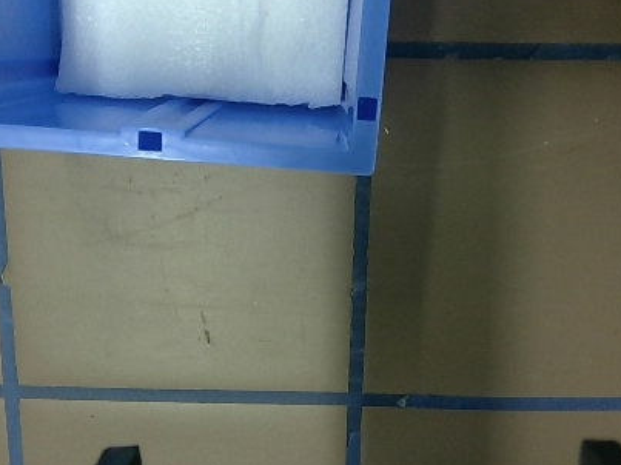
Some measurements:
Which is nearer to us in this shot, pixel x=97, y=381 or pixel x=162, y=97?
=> pixel x=162, y=97
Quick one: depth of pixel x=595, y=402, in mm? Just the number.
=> 505
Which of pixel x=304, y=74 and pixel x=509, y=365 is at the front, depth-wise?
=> pixel x=304, y=74
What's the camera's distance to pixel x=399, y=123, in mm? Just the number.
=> 454
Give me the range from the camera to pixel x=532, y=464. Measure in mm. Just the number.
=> 518
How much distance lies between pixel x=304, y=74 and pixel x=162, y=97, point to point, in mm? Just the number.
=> 85
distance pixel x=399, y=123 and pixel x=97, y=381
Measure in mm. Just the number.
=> 274
